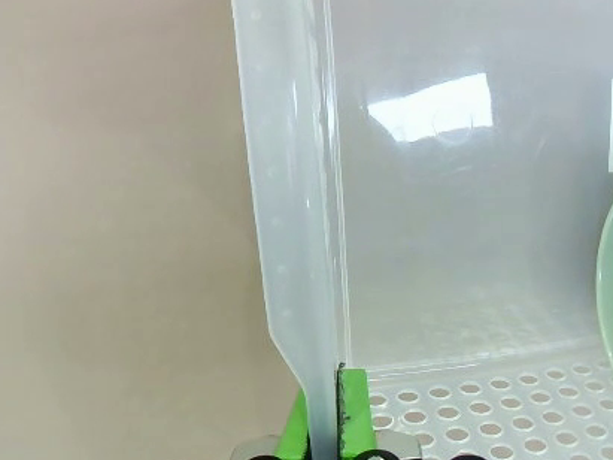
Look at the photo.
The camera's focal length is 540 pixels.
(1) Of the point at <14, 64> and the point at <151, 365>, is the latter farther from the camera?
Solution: Yes
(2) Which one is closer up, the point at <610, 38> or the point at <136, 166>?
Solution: The point at <610, 38>
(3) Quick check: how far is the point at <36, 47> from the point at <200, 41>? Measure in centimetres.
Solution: ~7.4 centimetres
